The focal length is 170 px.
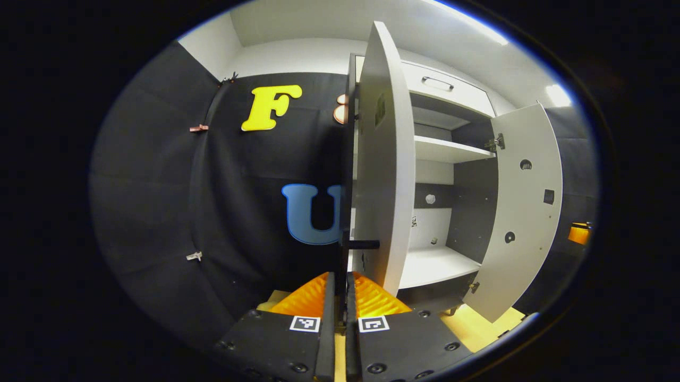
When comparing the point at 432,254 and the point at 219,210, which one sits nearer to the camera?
the point at 432,254

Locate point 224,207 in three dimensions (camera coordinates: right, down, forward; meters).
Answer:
(-0.104, 0.013, 0.124)

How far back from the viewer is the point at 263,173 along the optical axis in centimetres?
12.4

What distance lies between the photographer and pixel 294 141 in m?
0.124

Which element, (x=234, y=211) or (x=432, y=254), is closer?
(x=432, y=254)

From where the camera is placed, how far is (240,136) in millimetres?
122

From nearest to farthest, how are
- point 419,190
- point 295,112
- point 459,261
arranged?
1. point 459,261
2. point 419,190
3. point 295,112

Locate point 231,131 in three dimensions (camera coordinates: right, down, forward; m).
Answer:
(-0.101, -0.064, 0.121)

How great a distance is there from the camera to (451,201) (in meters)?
0.100

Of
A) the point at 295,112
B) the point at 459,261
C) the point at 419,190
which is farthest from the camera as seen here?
the point at 295,112

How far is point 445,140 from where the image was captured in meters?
0.097

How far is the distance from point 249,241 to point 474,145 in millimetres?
180

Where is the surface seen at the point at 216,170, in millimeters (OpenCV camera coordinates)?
(-114, -24, 122)

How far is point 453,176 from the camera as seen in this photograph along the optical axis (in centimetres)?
10.0

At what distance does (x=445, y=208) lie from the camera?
0.330 ft

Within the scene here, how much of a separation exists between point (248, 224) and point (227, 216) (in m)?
0.024

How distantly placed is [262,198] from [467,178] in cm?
14.6

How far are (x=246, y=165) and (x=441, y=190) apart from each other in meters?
0.148

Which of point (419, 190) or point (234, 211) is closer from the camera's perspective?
point (419, 190)

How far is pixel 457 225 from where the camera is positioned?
0.302 ft

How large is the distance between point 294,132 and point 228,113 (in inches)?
3.03

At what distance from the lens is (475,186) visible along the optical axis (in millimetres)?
78

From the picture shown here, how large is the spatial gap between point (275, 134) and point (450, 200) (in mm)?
141
